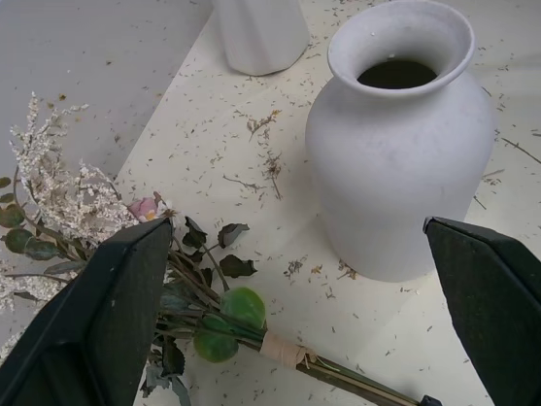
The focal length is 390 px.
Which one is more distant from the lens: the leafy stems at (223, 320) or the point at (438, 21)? the leafy stems at (223, 320)
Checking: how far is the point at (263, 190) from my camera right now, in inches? 10.9 in
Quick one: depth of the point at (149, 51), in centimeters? 40.1 cm
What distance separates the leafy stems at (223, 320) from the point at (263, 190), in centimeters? 10.5 cm
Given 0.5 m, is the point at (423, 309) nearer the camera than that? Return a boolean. true
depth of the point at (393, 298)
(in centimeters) 21.8 cm
